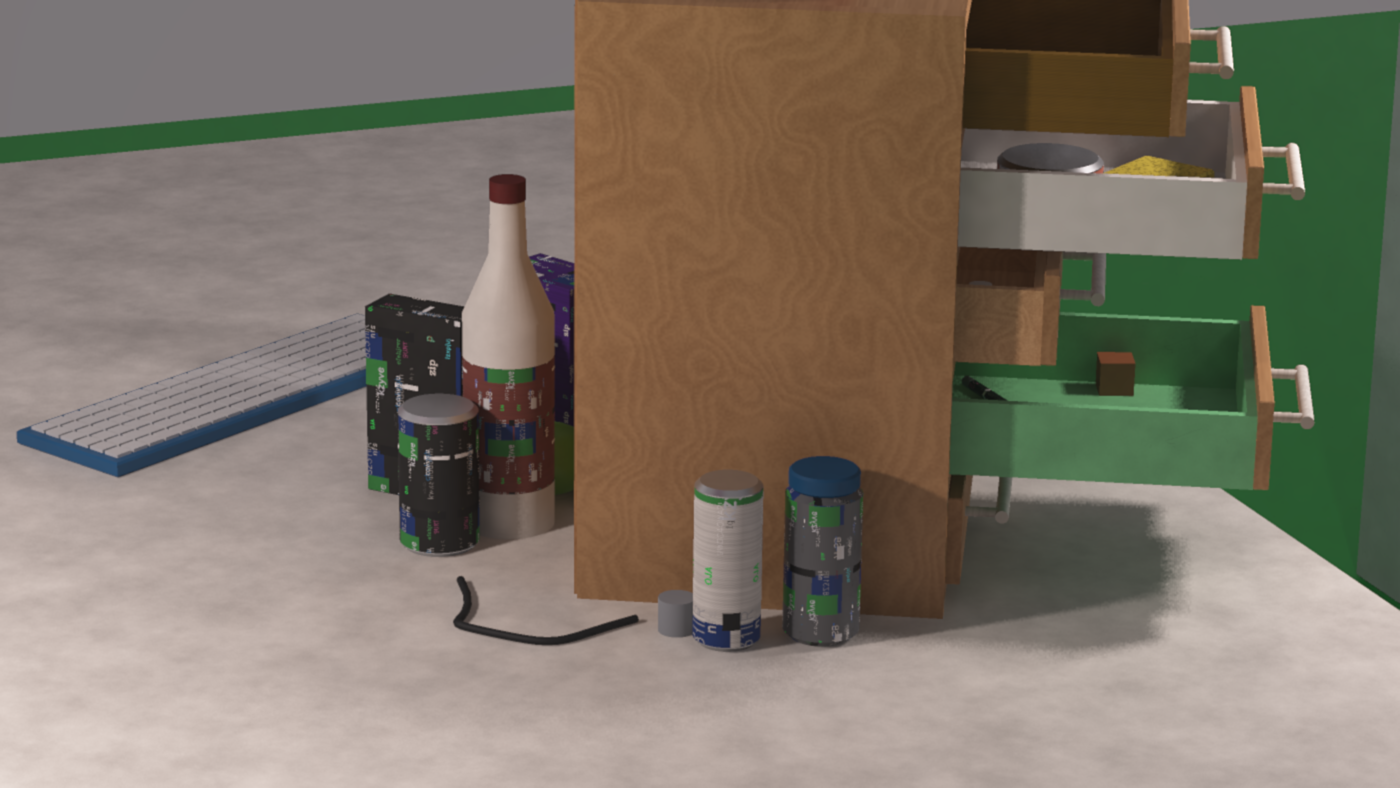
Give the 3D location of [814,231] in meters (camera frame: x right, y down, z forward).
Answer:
(0.088, -0.125, 2.814)

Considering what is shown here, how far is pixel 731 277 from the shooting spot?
9.298 feet

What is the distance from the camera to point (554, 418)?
320.7 cm

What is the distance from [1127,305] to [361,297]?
3.05 metres

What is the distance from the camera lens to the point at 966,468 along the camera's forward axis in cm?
289.5

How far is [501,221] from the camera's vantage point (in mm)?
2988

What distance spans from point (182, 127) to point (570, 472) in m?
4.54

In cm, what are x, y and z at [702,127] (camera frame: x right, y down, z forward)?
(0.2, -20.3, 279.6)

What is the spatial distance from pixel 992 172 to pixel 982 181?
11 mm

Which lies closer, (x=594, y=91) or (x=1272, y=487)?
(x=594, y=91)

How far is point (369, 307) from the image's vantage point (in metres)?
3.10

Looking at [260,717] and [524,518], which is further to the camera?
[524,518]

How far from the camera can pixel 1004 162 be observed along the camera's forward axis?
292.6 cm

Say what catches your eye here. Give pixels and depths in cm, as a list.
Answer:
- jar (822,551): 282.2 cm

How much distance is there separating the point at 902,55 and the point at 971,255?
1.154 feet

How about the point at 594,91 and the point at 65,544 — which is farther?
the point at 65,544

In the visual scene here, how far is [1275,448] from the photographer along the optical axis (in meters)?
5.83

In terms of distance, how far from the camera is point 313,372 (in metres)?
3.39
